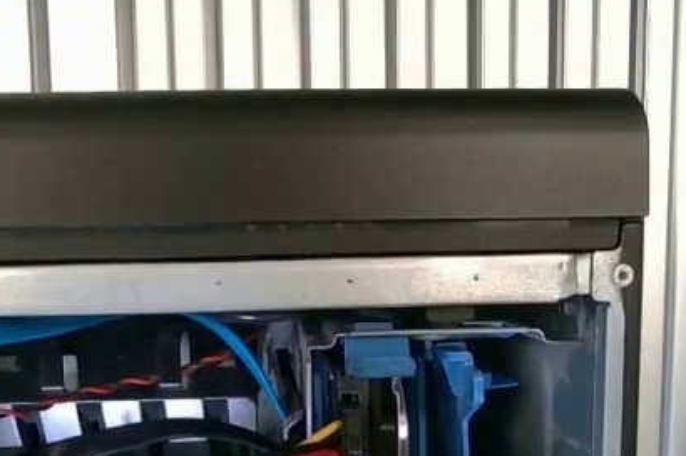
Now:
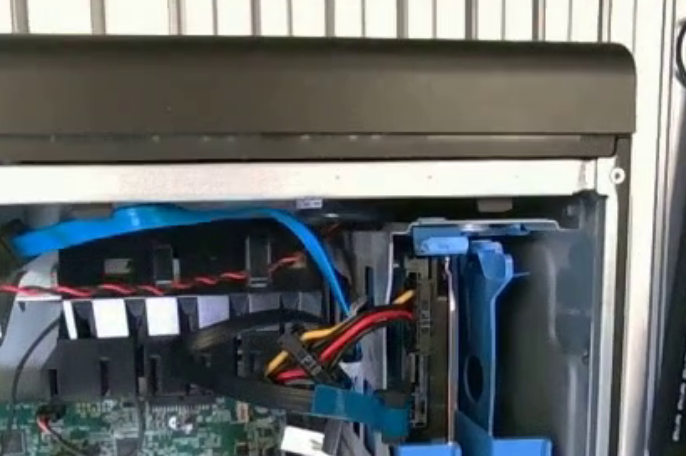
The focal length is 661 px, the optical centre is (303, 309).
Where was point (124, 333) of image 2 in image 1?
[16, 442]
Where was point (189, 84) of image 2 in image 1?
[14, 160]
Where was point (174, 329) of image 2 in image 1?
[78, 437]
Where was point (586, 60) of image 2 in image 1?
[580, 117]
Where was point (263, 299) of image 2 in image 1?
[182, 406]
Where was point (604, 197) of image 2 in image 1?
[605, 304]
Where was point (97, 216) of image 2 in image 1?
out of view
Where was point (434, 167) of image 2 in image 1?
[357, 267]
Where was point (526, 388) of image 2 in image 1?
out of view
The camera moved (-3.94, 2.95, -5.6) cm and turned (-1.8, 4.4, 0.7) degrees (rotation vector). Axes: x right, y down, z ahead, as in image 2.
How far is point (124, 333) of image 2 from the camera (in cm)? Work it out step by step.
In image 1: (16, 442)
Lens distortion: small
Corrected for the turn = (16, 442) rotated by (1.8, -4.4, -0.7) degrees = (-43, 429)
Shift in x = -43 - 124 = -167 px
Pixels from centre = -43 - 303 = -346 px
Depth = (focal length · move right - pixels from centre · move ahead) / shift = (661 · (-3.94) - (-346) · (-5.6)) / (-167) = (-2604.34 - 1937.6) / (-167) = -4541.94 / (-167) = 27.2 cm
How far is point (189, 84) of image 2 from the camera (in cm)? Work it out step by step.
In image 1: (14, 160)
Lens distortion: small
Corrected for the turn = (14, 160) rotated by (1.8, -4.4, -0.7) degrees = (-53, 136)
Shift in x = -53 - 189 = -242 px
Pixels from centre = -53 - 303 = -356 px
Depth = (focal length · move right - pixels from centre · move ahead) / shift = (661 · (-3.94) - (-356) · (-5.6)) / (-242) = (-2604.34 - 1993.6) / (-242) = -4597.94 / (-242) = 19.0 cm
